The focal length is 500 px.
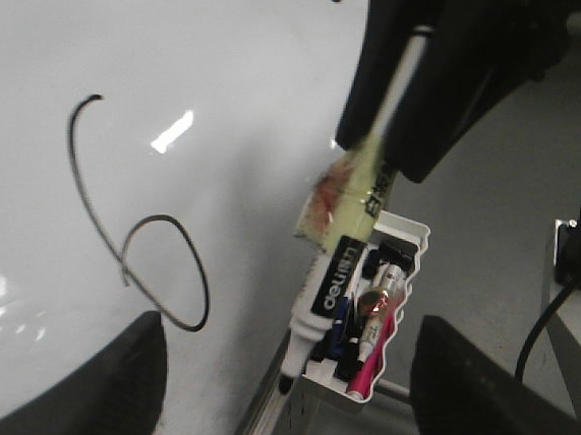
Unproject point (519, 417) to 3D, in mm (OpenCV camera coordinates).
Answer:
(34, 29, 75)

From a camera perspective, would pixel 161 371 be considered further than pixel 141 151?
No

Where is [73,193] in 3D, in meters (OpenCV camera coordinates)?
(-0.091, -0.010, 0.211)

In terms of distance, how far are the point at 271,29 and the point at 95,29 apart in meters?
0.136

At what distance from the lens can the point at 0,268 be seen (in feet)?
0.601

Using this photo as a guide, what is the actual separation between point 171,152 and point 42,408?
0.190 meters

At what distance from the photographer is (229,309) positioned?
250mm

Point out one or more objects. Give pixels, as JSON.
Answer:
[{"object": "white tray", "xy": [405, 235]}]

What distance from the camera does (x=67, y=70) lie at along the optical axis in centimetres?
22.3

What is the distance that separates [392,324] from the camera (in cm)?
48.7

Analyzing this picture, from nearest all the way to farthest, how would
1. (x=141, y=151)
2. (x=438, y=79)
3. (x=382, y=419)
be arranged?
(x=438, y=79) < (x=141, y=151) < (x=382, y=419)

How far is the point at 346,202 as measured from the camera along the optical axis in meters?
0.171

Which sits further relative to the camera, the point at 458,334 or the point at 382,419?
the point at 382,419

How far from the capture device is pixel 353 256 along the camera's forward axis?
17.2cm

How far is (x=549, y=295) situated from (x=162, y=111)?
1.216 ft

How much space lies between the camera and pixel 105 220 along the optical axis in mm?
217

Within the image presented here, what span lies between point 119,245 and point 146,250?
1.2 centimetres

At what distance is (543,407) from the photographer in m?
0.079
